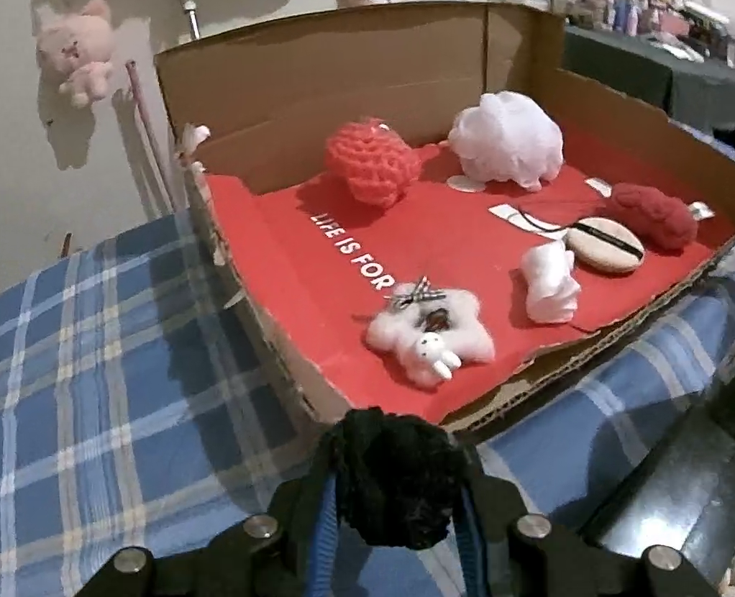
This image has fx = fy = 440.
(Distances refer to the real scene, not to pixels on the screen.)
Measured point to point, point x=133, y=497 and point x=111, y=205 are 115 cm apart.
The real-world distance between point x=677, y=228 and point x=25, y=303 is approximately 50 cm.
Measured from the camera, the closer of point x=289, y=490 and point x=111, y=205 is point x=289, y=490.
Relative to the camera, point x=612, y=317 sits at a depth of 22 cm.
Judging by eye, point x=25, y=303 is 28 cm from the camera.
